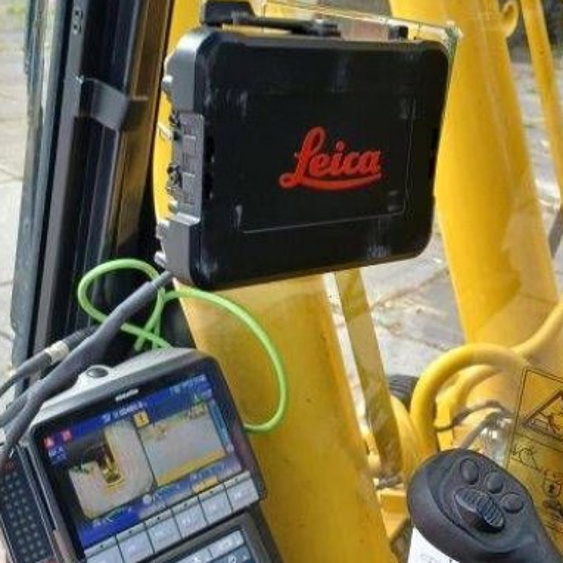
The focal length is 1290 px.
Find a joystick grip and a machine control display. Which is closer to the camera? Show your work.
Joystick grip: pixel (515, 562), depth ≈ 85.4 cm
Machine control display: pixel (145, 467), depth ≈ 111.5 cm
Comparison: 85.4 < 111.5
Closer to the camera: joystick grip
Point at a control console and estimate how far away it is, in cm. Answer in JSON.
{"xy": [177, 562], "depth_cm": 112.4}
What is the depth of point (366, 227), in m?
0.97
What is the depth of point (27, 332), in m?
1.22
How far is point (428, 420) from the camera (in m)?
1.24
